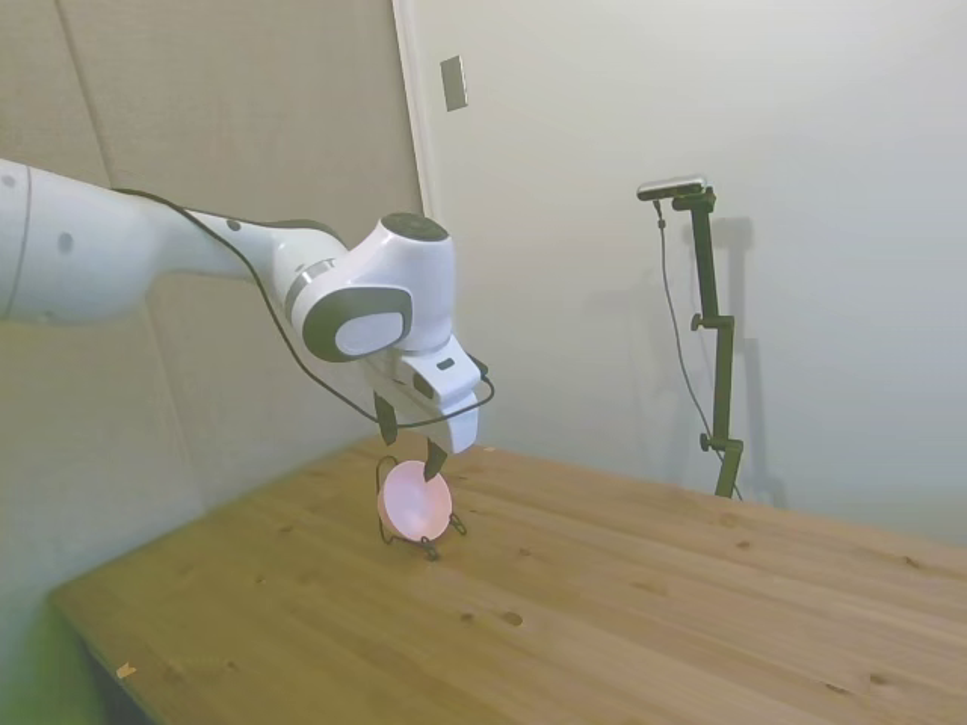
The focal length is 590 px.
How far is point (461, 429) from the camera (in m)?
0.673
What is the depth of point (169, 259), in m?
0.530
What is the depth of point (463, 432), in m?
0.677
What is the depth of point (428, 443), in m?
0.739
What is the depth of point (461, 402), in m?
0.665
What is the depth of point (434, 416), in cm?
68.9
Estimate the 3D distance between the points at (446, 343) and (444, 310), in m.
0.048
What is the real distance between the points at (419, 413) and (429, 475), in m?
0.105
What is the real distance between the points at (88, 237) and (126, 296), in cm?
5.1
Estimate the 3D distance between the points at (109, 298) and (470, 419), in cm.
37.3
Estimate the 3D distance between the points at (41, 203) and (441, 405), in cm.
39.0
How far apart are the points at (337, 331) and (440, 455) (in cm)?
25.7
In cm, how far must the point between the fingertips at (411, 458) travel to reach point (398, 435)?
4.1
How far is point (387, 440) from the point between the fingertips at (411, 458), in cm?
4.3
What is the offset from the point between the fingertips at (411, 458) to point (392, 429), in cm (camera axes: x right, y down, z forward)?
-2.7, -3.9, 0.2
